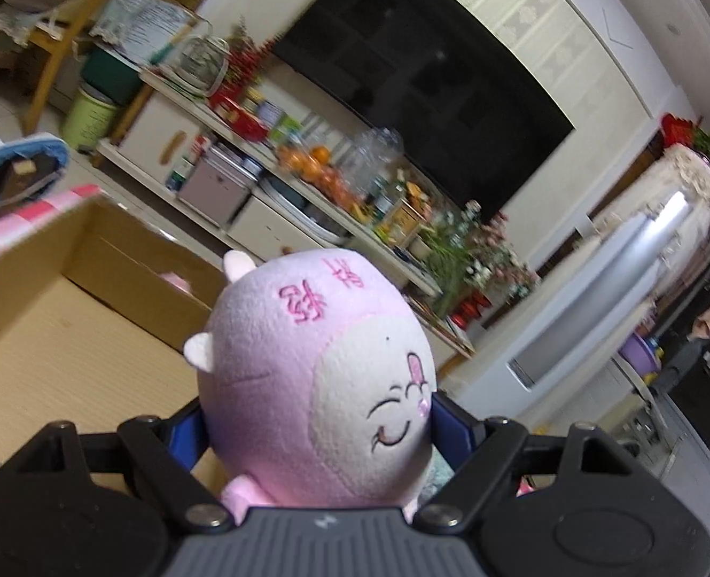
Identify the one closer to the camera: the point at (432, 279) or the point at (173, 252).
point at (173, 252)
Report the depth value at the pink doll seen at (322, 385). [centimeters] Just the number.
9.7
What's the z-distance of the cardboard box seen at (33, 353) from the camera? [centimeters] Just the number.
21.3
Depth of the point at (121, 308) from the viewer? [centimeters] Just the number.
30.7
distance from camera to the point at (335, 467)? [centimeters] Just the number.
10.0
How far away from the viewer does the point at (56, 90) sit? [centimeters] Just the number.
112.8
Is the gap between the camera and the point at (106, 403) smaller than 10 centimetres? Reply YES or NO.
NO
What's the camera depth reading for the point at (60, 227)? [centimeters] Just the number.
21.7
